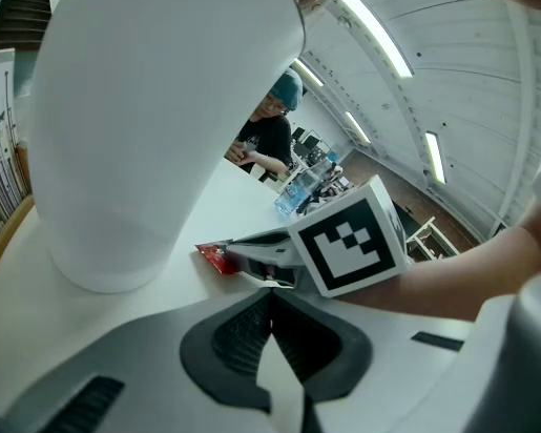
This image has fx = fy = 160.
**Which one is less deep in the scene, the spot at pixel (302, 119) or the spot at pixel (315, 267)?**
spot at pixel (315, 267)

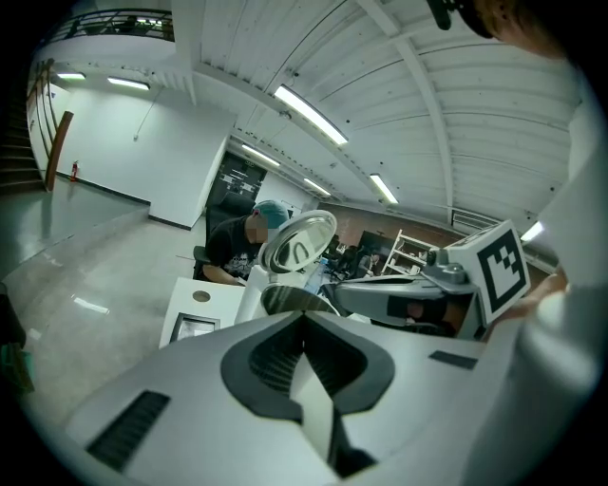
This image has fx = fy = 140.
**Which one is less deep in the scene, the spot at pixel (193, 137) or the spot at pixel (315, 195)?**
spot at pixel (193, 137)

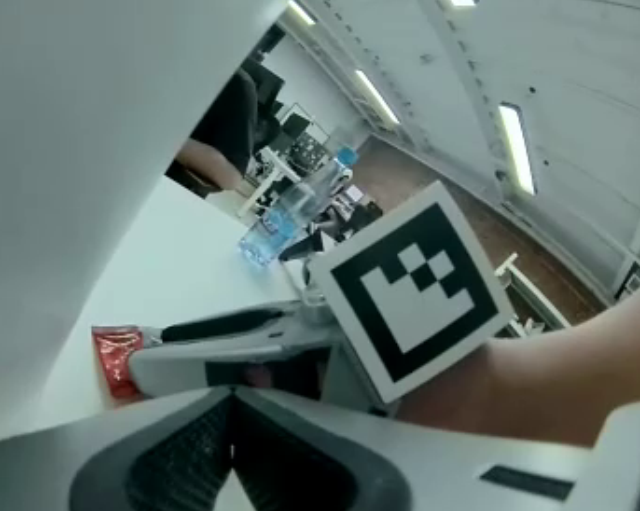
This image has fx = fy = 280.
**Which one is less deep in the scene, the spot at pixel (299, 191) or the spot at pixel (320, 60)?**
spot at pixel (299, 191)

